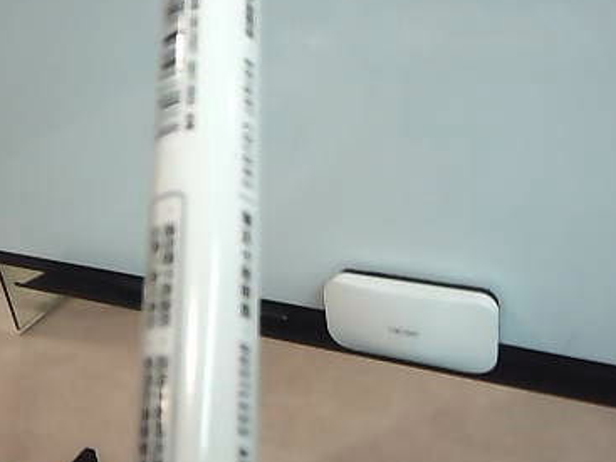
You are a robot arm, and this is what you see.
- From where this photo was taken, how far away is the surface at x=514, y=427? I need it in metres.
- About 1.43m.
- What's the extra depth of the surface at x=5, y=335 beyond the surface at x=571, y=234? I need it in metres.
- About 1.38m.
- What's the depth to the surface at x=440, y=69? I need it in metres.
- About 0.48m.
